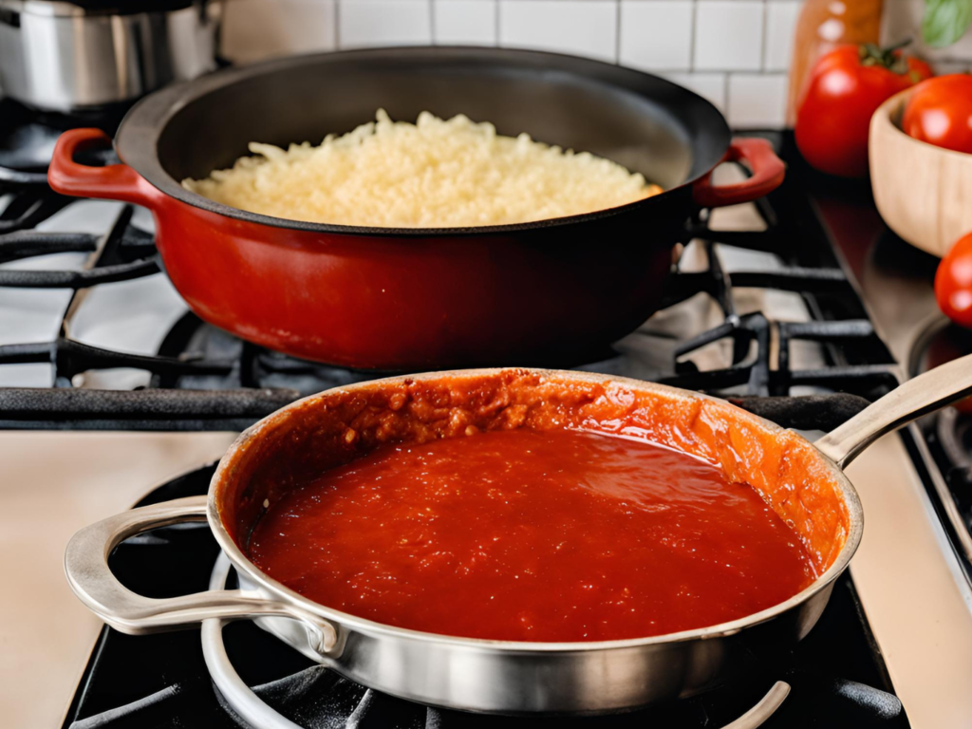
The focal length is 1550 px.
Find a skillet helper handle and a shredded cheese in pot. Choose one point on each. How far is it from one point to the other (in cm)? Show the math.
Skillet helper handle: pixel (165, 609), depth ~ 51.0 cm
Shredded cheese in pot: pixel (420, 178), depth ~ 82.2 cm
Offset across the image ~ 19.3 cm
Depth offset = 82.2 - 51.0 = 31.2 cm
Distance = sqrt(offset across the image**2 + depth offset**2) = sqrt(19.3**2 + 31.2**2) = 36.7 cm
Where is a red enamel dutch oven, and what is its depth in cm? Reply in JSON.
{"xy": [421, 270], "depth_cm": 68.9}
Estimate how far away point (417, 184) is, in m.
0.811
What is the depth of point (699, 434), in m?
0.636
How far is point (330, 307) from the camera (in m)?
0.706
